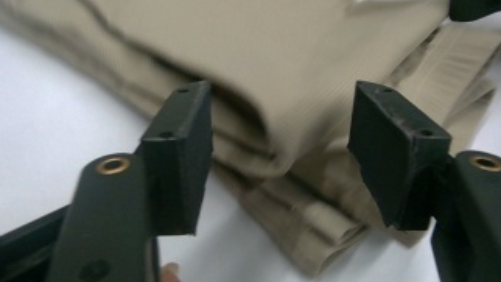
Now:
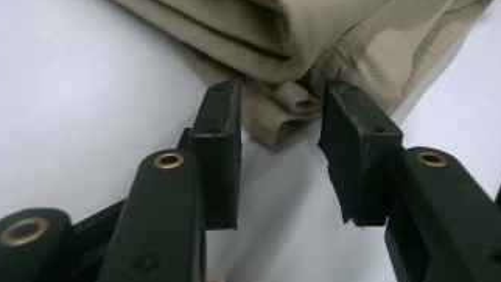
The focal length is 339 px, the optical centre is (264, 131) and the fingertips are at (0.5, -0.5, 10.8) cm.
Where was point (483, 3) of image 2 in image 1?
[483, 102]
